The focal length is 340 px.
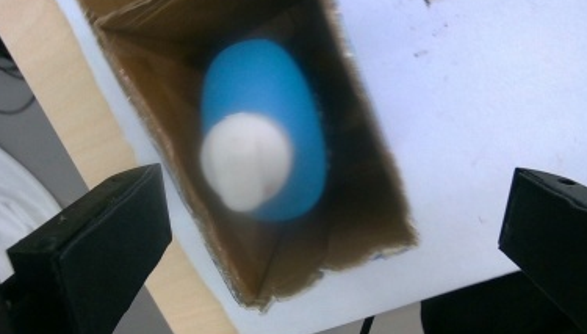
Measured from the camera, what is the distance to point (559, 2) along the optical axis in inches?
10.17

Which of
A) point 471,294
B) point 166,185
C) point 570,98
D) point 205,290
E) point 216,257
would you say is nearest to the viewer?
point 216,257

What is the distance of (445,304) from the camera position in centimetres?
45.9

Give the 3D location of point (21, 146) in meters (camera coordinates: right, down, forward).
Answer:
(-0.903, -0.068, 1.138)

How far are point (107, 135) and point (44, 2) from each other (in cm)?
14.1

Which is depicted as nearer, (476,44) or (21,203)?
(476,44)

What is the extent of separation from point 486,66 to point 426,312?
1.202ft

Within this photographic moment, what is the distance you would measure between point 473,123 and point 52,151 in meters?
1.263

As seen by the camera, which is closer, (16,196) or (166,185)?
(166,185)

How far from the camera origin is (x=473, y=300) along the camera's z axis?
444 mm

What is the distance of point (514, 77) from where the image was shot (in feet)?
0.904

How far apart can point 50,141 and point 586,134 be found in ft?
4.387

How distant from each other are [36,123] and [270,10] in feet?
3.898

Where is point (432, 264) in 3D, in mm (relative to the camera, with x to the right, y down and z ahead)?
(134, 94, 324)

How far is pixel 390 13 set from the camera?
27.8 centimetres

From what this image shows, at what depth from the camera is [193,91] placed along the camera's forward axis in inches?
8.29

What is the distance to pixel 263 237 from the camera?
0.702 feet

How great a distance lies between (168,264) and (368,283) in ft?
0.728

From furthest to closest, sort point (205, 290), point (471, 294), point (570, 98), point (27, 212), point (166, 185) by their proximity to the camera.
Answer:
point (27, 212)
point (471, 294)
point (205, 290)
point (166, 185)
point (570, 98)

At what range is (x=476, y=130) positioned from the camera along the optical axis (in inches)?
11.40

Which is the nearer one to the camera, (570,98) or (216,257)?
(216,257)

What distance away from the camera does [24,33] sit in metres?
0.350

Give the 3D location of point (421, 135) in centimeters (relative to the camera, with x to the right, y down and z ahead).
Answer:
(11.3, -2.8, 29.7)
